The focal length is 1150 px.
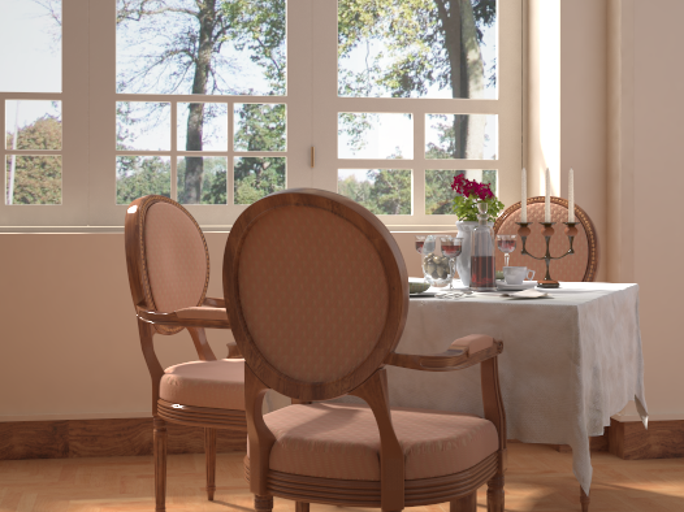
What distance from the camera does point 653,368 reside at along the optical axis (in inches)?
162

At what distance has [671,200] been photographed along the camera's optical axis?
13.5 feet

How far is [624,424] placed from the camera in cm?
411

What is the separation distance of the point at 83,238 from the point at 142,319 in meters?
1.01

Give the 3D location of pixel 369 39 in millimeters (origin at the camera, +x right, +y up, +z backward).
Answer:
(107, 834, -4409)

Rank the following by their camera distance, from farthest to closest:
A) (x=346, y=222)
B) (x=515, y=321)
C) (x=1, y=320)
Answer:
(x=1, y=320) → (x=515, y=321) → (x=346, y=222)

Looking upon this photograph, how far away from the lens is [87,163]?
4.24m

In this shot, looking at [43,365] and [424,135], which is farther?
[424,135]

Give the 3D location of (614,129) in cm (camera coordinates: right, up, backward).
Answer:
(98, 46, -415)

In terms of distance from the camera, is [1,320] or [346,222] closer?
[346,222]

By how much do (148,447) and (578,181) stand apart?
5.99 ft

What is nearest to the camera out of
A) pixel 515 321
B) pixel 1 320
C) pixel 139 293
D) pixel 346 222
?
pixel 346 222

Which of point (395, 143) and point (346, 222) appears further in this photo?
point (395, 143)

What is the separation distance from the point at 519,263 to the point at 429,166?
725 millimetres

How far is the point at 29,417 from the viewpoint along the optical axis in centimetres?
407

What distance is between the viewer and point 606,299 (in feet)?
9.33

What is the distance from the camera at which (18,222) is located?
420 centimetres

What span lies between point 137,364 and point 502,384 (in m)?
1.89

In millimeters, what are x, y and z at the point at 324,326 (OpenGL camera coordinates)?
(-34, -137, -2246)

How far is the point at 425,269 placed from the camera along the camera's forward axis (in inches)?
118

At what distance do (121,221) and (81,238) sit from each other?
0.21 m

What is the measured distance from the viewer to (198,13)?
14.1 ft

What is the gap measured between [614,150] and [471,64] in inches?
27.0
